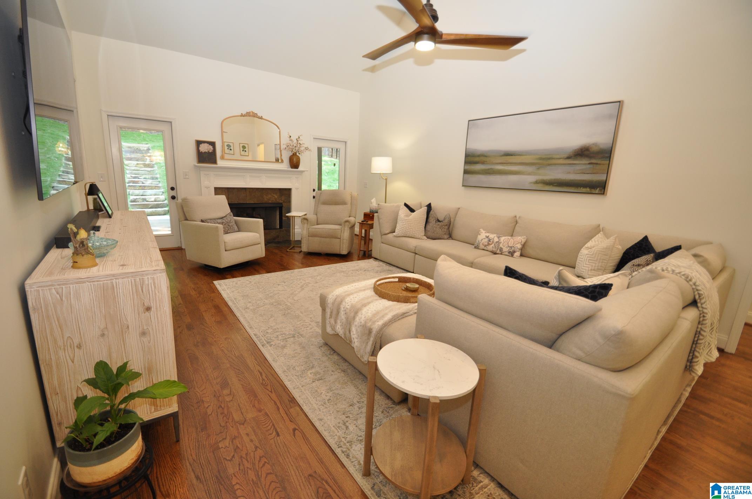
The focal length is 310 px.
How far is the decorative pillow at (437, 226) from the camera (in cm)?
472.8
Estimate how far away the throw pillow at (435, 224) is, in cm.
472.8
